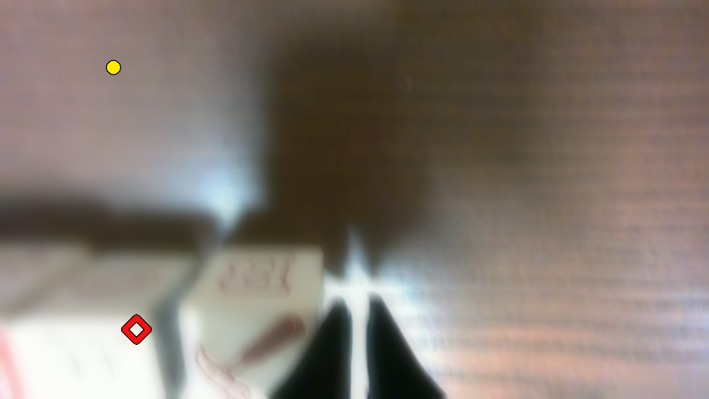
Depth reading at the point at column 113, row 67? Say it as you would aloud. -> four inches
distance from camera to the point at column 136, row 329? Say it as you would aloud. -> three inches
